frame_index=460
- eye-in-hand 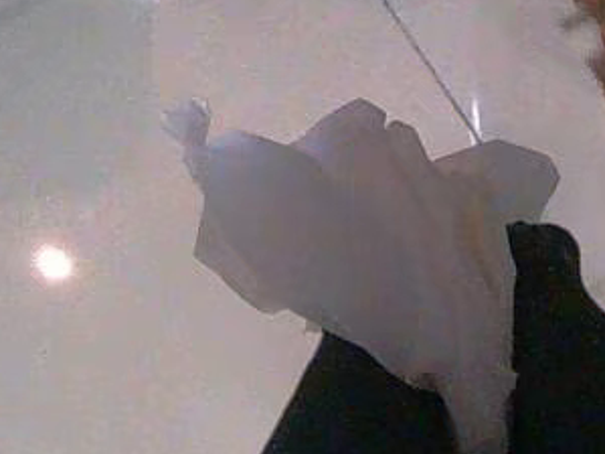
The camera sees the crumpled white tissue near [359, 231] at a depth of 0.074 meters.
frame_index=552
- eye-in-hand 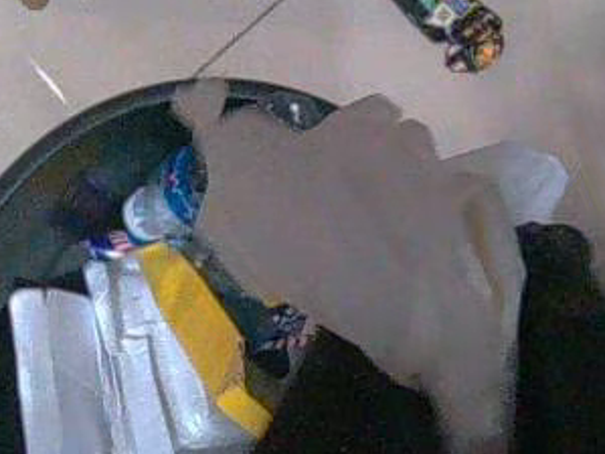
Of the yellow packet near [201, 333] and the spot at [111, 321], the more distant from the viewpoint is the spot at [111, 321].
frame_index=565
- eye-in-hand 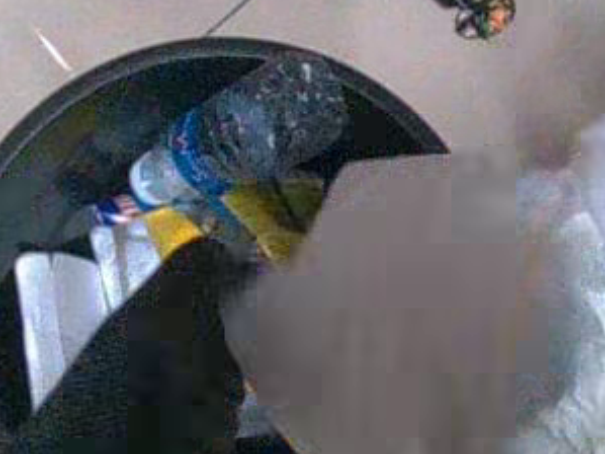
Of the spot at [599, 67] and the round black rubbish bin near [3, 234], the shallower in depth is the round black rubbish bin near [3, 234].
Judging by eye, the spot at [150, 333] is 0.084 meters from the camera.
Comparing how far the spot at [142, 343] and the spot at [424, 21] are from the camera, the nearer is the spot at [142, 343].
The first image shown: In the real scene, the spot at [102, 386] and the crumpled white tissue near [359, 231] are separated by 0.719 meters, point to point.
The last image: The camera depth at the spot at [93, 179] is 0.483 meters.
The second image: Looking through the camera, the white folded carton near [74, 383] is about 0.477 meters away.
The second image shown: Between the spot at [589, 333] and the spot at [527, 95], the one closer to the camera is the spot at [589, 333].
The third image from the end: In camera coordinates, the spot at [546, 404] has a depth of 0.062 meters.
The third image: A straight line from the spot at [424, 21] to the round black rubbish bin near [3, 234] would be 0.405 meters long.
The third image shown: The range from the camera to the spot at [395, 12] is 0.692 meters.
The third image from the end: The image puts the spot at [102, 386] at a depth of 0.756 meters.
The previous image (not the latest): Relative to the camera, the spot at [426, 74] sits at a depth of 0.700 meters.
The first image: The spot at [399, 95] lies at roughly 0.788 meters from the camera.
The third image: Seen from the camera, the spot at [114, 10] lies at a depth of 0.698 meters.
